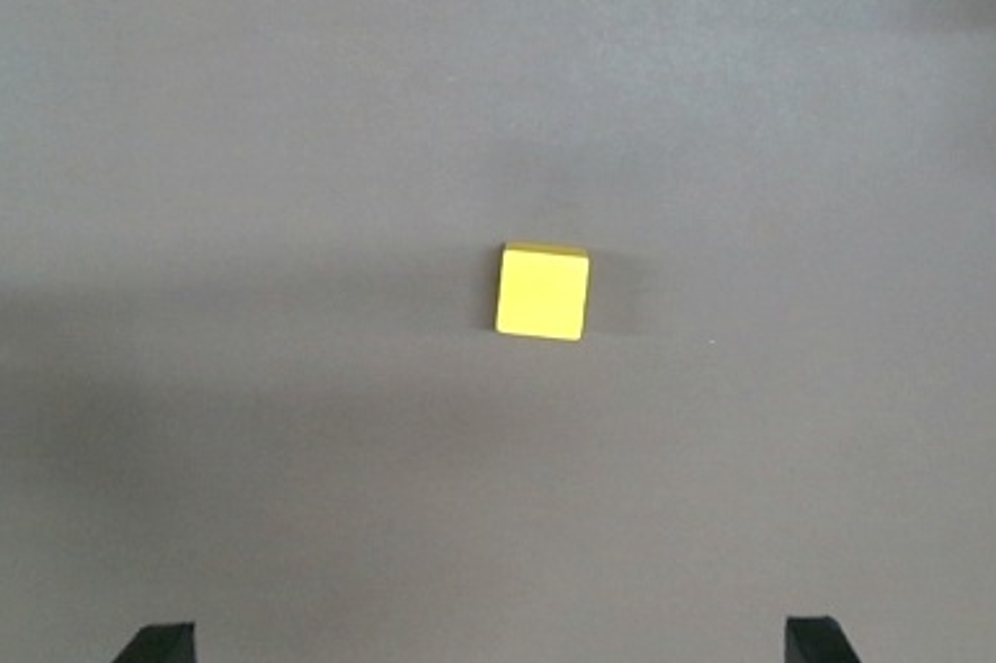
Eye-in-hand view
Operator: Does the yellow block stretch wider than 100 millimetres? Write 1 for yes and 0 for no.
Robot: 0
